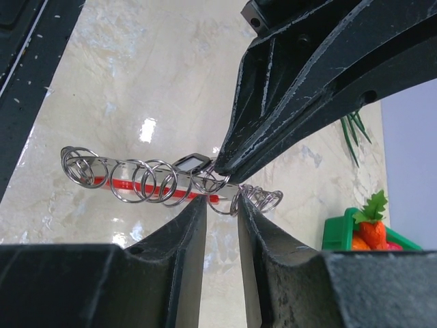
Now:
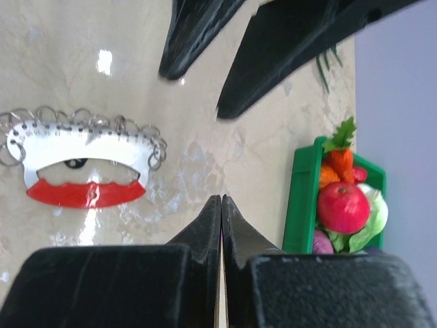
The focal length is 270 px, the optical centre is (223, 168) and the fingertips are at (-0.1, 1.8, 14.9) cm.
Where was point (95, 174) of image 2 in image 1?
[138, 226]
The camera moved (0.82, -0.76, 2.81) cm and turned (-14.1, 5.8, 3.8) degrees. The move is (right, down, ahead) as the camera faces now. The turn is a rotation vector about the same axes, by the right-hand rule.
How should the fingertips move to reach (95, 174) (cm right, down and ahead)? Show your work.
Match in image 1: (138, 226)
Lens distortion: small, but the shift is too small to rely on once the turn is undone
Depth ≈ 29.9 cm
Right of the camera ≈ -14.4 cm
Down from the camera ≈ 0.7 cm
Offset = (right, down, depth) - fingertips = (-14.4, 0.7, 29.9) - (-0.1, 1.8, 14.9) = (-14.3, -1.1, 15.0) cm
Would the fingertips close on that exact spot? no
